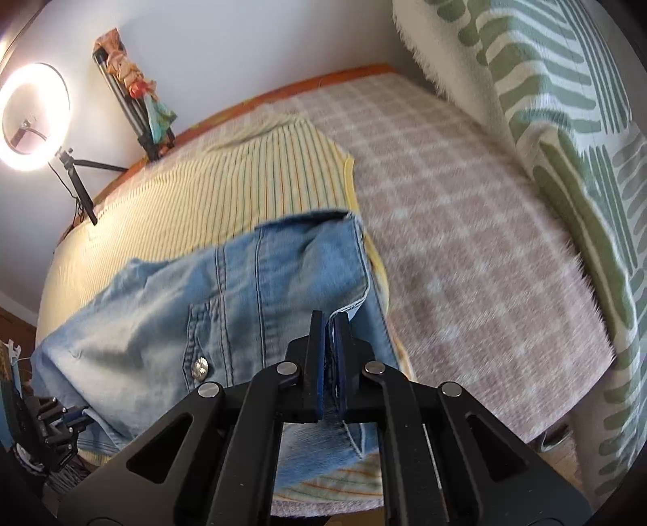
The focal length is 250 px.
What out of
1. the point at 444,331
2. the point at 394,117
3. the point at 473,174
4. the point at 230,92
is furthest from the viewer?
the point at 230,92

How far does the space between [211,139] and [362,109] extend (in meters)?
0.268

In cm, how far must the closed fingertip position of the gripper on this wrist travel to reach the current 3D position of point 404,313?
8.8

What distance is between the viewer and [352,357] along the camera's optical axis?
8.0cm

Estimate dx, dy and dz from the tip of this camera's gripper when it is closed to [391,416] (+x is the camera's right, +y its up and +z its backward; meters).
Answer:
(0.017, -0.006, 0.076)

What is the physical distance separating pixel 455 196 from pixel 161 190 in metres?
0.429

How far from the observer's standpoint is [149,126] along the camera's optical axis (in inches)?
13.56

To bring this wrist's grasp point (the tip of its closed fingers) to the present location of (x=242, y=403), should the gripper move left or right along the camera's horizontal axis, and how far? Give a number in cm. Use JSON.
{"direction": "left", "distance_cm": 2.6}

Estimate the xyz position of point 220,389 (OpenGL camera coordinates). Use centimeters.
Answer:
(-3.1, -4.1, -6.2)

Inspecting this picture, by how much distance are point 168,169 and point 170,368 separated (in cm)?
36.8

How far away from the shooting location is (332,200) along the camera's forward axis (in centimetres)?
25.0

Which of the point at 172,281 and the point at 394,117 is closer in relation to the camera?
the point at 172,281

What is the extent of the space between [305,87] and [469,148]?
0.334 m

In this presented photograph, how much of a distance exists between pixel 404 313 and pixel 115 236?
0.464 metres

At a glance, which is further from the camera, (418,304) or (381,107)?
(381,107)

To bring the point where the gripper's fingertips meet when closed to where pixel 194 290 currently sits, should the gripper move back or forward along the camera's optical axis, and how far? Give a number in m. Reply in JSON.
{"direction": "forward", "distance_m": 0.060}

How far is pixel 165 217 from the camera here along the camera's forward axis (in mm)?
302

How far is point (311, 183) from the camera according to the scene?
267mm

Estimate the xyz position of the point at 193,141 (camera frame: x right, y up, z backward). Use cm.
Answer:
(-25.0, 21.9, -39.6)

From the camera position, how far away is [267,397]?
60 mm

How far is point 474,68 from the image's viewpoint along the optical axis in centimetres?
19.7

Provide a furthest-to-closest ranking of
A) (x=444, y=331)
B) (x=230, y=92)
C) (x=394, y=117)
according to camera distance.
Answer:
(x=230, y=92) → (x=394, y=117) → (x=444, y=331)

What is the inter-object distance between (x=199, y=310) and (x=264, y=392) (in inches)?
5.60

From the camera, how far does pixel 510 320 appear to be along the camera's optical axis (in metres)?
0.156

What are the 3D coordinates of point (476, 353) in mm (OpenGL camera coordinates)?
(119, -76, -153)

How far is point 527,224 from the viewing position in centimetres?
19.2

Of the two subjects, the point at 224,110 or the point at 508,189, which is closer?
the point at 508,189
